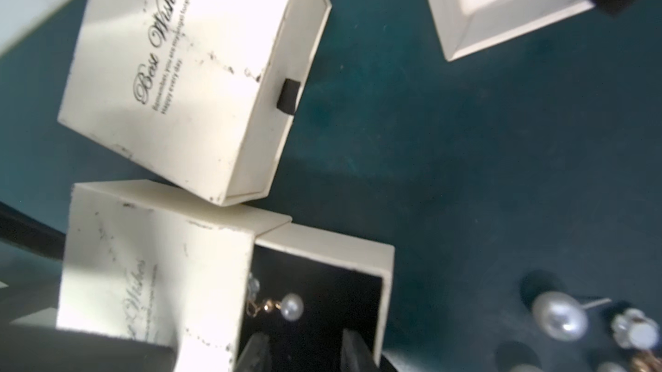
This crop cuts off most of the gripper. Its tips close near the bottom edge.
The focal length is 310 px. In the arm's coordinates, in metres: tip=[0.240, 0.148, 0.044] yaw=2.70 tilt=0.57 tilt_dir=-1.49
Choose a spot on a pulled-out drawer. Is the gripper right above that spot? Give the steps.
Pulled-out drawer: pixel (386, 279)
Going straight down, the gripper lands at: (295, 353)
Gap right in the image ≈ 0.026 m
Gap up in the image ≈ 0.024 m
Image right, in the arm's axes = (cos(yaw), sin(yaw)) = (cos(2.70), sin(2.70)) = (-0.904, 0.427)
Image up, in the arm's axes = (-sin(yaw), cos(yaw)) = (-0.427, -0.904)
Move = gap right · image right + gap up · image up = 0.026 · (-0.904, 0.427) + 0.024 · (-0.427, -0.904) = (-0.034, -0.011) m
New position = tip + move = (0.240, 0.148) + (-0.034, -0.011) = (0.206, 0.137) m
Distance to move = √((-0.034)² + (-0.011)²) = 0.036 m
Lined up (within 0.02 m)? 0.036 ≥ 0.02, so no
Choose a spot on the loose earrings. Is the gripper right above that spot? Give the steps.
Loose earrings: pixel (558, 317)
Going straight down, the gripper lands at: (295, 353)
Gap right in the image ≈ 0.078 m
Gap up in the image ≈ 0.010 m
Image right, in the arm's axes = (cos(yaw), sin(yaw)) = (cos(2.70), sin(2.70)) = (-0.904, 0.427)
Image up, in the arm's axes = (-sin(yaw), cos(yaw)) = (-0.427, -0.904)
Move = gap right · image right + gap up · image up = 0.078 · (-0.904, 0.427) + 0.010 · (-0.427, -0.904) = (-0.075, 0.024) m
New position = tip + move = (0.240, 0.148) + (-0.075, 0.024) = (0.165, 0.172) m
Distance to move = √((-0.075)² + 0.024²) = 0.079 m
Lined up (within 0.02 m)? 0.079 ≥ 0.02, so no
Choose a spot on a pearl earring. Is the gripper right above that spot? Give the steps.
Pearl earring: pixel (291, 306)
Going straight down, the gripper lands at: (295, 353)
Gap right in the image ≈ -0.002 m
Gap up in the image ≈ 0.013 m
Image right, in the arm's axes = (cos(yaw), sin(yaw)) = (cos(2.70), sin(2.70)) = (-0.904, 0.427)
Image up, in the arm's axes = (-sin(yaw), cos(yaw)) = (-0.427, -0.904)
Move = gap right · image right + gap up · image up = -0.002 · (-0.904, 0.427) + 0.013 · (-0.427, -0.904) = (-0.004, -0.013) m
New position = tip + move = (0.240, 0.148) + (-0.004, -0.013) = (0.236, 0.135) m
Distance to move = √((-0.004)² + (-0.013)²) = 0.014 m
Lined up (within 0.02 m)? 0.014 < 0.02, so yes
